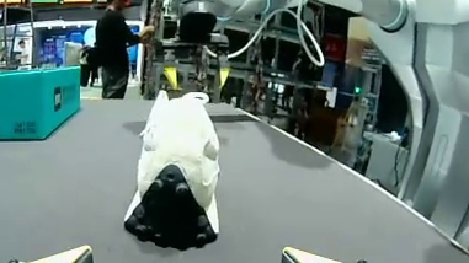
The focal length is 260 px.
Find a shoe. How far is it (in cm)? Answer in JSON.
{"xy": [174, 214], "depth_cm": 22.0}
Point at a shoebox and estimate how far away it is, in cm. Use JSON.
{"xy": [24, 103], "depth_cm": 42.9}
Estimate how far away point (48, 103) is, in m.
0.478
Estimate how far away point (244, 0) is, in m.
0.553
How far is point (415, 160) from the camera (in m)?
0.585
